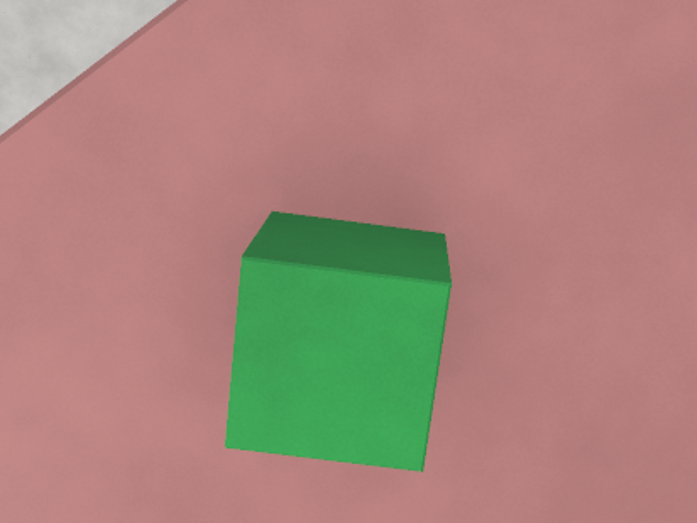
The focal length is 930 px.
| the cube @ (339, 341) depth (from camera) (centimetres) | 23.0 |
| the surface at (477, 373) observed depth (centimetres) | 28.4 |
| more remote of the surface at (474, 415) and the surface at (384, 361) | surface at (474, 415) |
